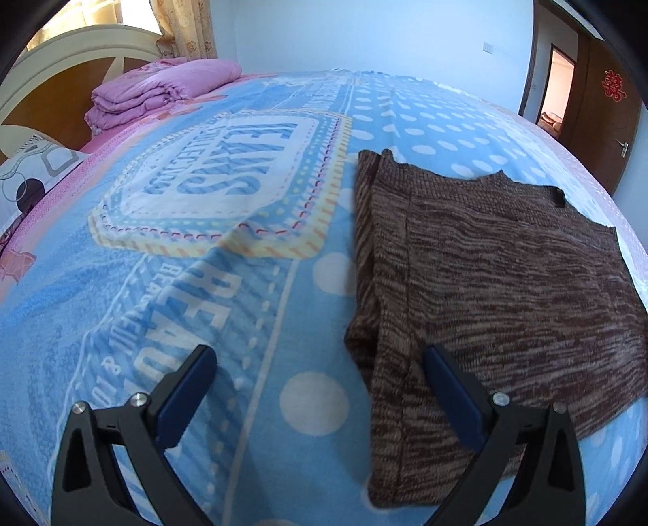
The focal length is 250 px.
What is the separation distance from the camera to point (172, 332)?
117 millimetres

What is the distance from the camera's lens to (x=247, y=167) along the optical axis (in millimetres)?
227

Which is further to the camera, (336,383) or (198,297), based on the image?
(198,297)

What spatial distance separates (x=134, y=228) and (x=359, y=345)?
20.7cm

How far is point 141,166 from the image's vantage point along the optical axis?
259mm

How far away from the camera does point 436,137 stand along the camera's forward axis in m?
0.299

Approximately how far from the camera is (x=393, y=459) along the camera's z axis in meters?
0.077

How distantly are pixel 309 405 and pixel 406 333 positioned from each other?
56mm

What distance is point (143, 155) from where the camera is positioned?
28.5 cm

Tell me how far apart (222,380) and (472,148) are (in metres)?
0.419

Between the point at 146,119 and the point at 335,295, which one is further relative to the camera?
the point at 146,119

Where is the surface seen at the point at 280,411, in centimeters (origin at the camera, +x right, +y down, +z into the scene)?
(-1.6, 6.0, 9.6)

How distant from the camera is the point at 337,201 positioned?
18.4 centimetres

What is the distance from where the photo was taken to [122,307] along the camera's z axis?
125 millimetres

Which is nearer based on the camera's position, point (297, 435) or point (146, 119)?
point (297, 435)

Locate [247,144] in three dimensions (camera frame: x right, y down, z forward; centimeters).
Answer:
(-8.3, -15.8, 26.1)

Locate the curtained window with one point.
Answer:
(62,24)

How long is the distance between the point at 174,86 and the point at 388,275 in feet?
2.652
